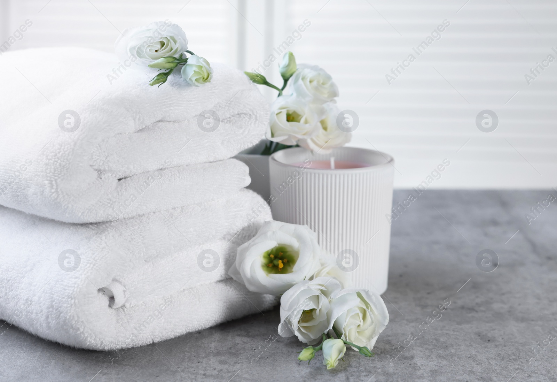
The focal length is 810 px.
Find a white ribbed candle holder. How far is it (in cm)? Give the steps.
Position in the image: (339, 207)
Endpoints: (289, 148), (388, 271)
Span in pixels = √((388 - 289)² + (271 - 148)²) = 158 px
Physical span ≈ 10.7 cm
Distance from the camera = focal length · physical span / span in pixels = 810 · 10.7 / 158 = 54.9 cm
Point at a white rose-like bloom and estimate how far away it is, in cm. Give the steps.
Position in the image: (277, 258)
Endpoints: (233, 277), (316, 239)
Span in pixels = √((316 - 233)² + (277 - 239)²) = 91 px
Physical span ≈ 5.7 cm
Distance from the camera = focal length · physical span / span in pixels = 810 · 5.7 / 91 = 50.7 cm
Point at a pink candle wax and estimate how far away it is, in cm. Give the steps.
Position in the image: (336, 164)
Endpoints: (291, 164), (369, 165)
Span in pixels = √((369 - 291)² + (165 - 164)²) = 78 px
Physical span ≈ 5.7 cm
Distance from the camera = focal length · physical span / span in pixels = 810 · 5.7 / 78 = 59.2 cm
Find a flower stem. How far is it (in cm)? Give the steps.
Position in the image: (353, 345)
Endpoints: (332, 329), (372, 356)
Span in pixels = √((372 - 332)² + (356 - 329)²) = 48 px
Physical span ≈ 2.8 cm
Distance from the camera = focal length · physical span / span in pixels = 810 · 2.8 / 48 = 47.2 cm
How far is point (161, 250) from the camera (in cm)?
48.1
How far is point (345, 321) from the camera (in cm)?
47.6
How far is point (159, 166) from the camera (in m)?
0.479
